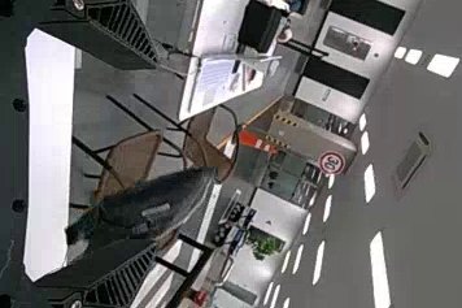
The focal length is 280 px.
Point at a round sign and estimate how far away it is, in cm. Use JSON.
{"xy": [332, 159], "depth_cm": 521.0}
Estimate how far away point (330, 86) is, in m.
9.190
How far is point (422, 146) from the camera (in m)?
3.797
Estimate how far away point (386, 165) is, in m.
4.891
